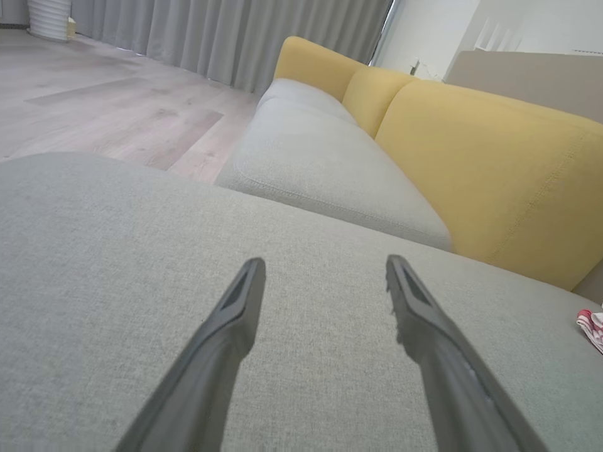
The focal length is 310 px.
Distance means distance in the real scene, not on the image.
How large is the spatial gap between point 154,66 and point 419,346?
3713 millimetres

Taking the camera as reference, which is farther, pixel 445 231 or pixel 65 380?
pixel 445 231

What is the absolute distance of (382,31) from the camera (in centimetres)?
335.6

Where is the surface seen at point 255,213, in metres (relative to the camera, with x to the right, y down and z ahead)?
(-0.060, -0.016, 0.412)

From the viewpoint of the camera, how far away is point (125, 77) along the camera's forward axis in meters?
2.38

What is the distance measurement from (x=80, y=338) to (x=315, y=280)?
191 millimetres

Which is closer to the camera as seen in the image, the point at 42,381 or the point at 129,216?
the point at 42,381

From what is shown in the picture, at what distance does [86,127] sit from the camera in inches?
54.90

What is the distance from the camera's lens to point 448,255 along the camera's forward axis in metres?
0.50

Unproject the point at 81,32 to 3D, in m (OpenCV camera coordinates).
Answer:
(-2.248, -1.984, 3.269)

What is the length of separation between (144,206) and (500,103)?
36.16 inches

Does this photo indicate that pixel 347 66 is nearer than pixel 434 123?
No

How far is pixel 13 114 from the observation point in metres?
1.28

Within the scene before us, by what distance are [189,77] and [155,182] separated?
324.3cm

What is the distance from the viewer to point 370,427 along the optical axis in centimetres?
19.8

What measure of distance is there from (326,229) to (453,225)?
517mm

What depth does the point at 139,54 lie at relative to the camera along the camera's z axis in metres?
3.39

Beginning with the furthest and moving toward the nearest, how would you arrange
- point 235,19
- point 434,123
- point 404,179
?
1. point 235,19
2. point 434,123
3. point 404,179

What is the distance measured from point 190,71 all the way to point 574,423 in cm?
401.0

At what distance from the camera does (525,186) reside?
2.018 ft

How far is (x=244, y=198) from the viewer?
1.497 ft

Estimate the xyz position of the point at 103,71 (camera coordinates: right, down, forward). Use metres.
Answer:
(-1.413, -1.111, 2.297)

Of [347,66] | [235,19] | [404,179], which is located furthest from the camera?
[235,19]
